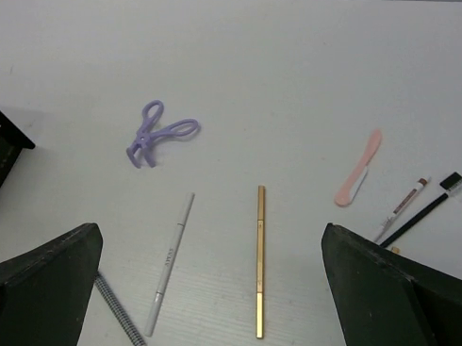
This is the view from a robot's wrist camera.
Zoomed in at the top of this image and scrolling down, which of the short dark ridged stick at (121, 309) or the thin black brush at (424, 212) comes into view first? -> the thin black brush
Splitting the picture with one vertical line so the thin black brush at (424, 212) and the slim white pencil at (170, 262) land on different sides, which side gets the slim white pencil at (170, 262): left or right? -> left
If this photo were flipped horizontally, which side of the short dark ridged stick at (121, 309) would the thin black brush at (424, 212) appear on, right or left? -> left
